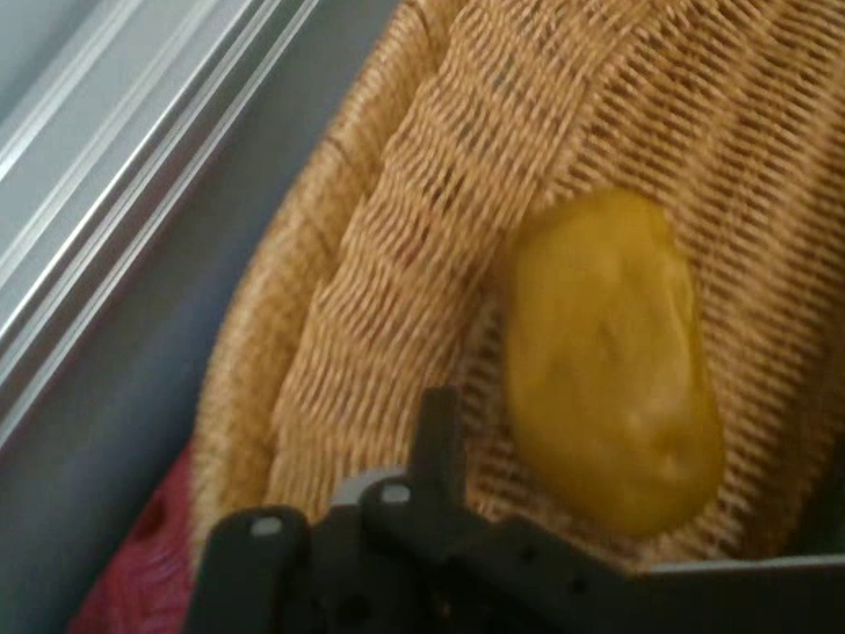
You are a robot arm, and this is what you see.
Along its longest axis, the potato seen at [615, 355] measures 3.5 inches.
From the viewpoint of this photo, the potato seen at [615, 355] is 9.7 inches away.
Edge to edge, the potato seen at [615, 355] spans 2.0 inches.
